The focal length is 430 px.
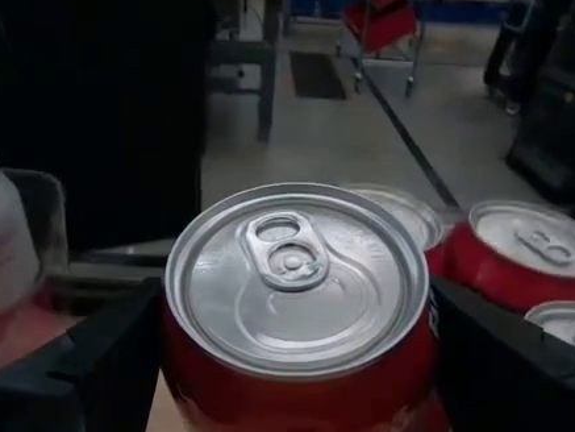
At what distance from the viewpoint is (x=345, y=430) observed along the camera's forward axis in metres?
0.08

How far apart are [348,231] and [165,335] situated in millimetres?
46

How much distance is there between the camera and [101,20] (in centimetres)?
106.6

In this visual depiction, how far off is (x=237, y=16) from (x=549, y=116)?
5.339 ft

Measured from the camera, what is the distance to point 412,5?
3213 mm

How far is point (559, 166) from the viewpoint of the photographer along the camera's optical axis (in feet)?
7.12

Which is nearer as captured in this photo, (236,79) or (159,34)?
(159,34)

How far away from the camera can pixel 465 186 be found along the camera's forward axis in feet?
7.45

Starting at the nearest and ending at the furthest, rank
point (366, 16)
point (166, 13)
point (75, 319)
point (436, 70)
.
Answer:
point (75, 319)
point (166, 13)
point (366, 16)
point (436, 70)

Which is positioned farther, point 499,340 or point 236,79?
point 236,79

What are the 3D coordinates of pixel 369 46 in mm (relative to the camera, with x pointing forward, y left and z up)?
(3307, -606, 1276)

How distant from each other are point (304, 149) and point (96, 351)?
94.62 inches

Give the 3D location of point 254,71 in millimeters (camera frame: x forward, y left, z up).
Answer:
(2708, 214, 911)

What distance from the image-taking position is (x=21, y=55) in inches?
42.51

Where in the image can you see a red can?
[300,324]

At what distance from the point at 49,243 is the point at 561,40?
3189 mm

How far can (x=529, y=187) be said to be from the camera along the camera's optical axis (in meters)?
2.33

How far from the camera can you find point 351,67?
3.85 metres
